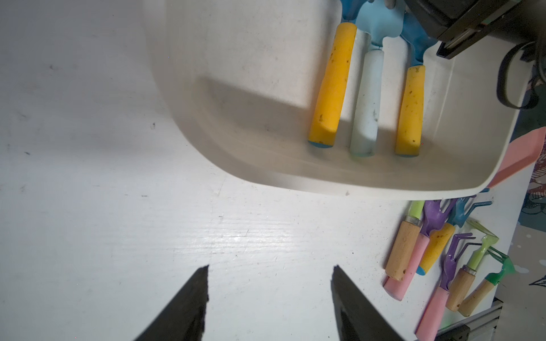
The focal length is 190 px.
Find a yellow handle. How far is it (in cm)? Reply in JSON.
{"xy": [330, 88], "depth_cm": 17.6}
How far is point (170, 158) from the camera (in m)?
0.154
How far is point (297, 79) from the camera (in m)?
0.181
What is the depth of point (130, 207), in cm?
14.8
